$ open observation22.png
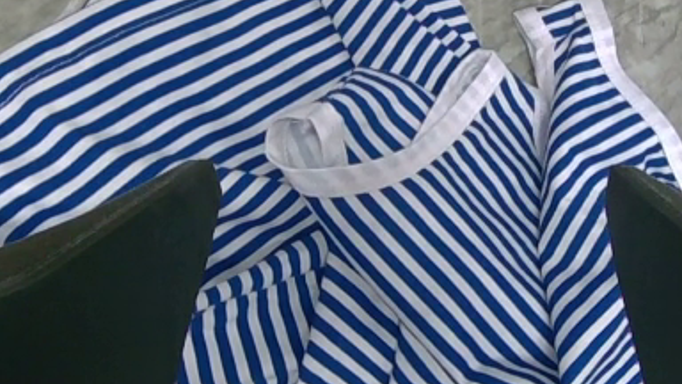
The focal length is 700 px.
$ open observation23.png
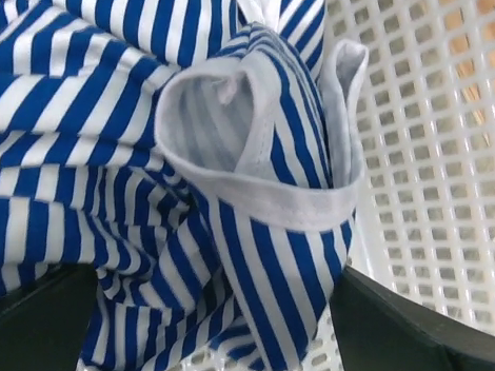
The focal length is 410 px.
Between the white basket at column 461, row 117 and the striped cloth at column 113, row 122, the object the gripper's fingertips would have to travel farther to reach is the white basket.
